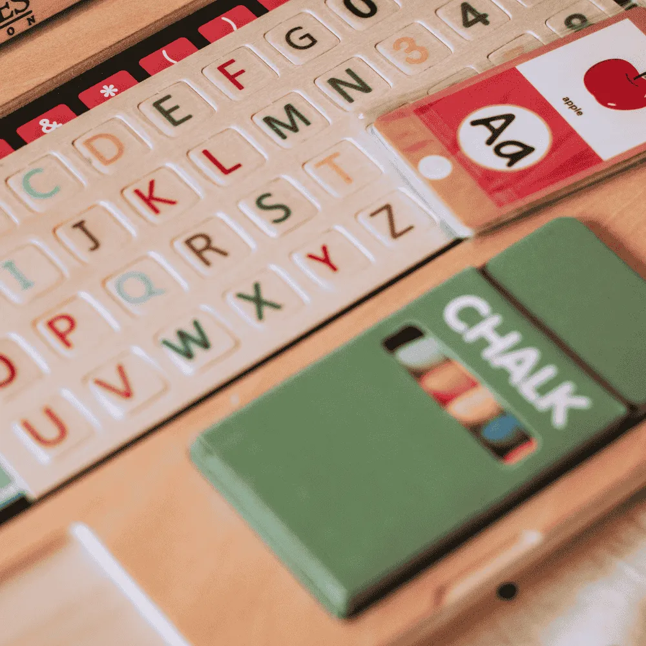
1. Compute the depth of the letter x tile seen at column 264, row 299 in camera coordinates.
around 29.9 centimetres
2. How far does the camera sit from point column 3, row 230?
around 30.5 centimetres
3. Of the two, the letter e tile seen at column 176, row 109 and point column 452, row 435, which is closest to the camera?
point column 452, row 435
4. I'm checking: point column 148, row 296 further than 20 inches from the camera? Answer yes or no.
no
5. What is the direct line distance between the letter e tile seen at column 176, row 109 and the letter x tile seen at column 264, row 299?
around 6.4 centimetres
